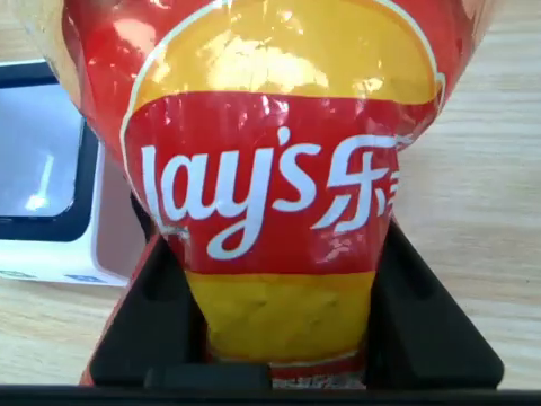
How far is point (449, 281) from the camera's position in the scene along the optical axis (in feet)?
0.62

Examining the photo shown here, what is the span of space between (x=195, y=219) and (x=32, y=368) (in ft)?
0.70

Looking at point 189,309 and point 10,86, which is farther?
point 10,86

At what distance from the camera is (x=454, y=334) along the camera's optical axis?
0.07 metres

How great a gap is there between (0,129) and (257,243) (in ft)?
0.58

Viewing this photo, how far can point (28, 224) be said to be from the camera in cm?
16.5

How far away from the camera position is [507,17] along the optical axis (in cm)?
21.7

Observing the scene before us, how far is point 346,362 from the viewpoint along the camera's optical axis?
0.281ft

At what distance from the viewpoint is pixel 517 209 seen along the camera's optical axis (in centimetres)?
19.2

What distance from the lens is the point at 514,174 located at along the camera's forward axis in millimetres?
197

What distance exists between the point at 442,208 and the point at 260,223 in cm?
16.0

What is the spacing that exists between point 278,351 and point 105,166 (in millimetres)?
123

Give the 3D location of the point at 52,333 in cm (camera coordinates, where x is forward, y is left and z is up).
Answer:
(21.2, 13.0, -7.8)

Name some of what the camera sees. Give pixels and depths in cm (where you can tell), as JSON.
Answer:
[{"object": "chip bag", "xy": [272, 193]}, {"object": "scanner", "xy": [21, 185], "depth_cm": 16.9}]

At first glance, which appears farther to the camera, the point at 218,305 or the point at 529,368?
the point at 529,368

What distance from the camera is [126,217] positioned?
0.17 meters

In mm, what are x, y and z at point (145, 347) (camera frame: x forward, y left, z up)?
(71, 24, -28)

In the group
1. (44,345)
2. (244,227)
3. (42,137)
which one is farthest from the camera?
(44,345)
